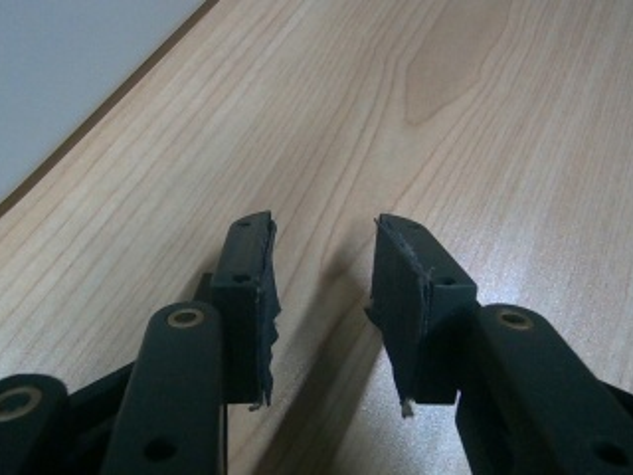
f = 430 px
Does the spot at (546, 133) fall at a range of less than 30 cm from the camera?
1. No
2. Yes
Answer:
2
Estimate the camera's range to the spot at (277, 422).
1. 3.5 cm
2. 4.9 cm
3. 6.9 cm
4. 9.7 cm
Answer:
4
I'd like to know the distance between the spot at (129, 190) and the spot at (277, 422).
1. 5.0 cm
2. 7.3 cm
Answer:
2
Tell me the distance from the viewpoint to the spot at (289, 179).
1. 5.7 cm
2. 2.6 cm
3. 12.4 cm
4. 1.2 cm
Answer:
3
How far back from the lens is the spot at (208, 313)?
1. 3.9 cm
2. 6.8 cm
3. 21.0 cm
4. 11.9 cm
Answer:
2
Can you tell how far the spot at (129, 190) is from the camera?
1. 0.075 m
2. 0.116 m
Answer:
2
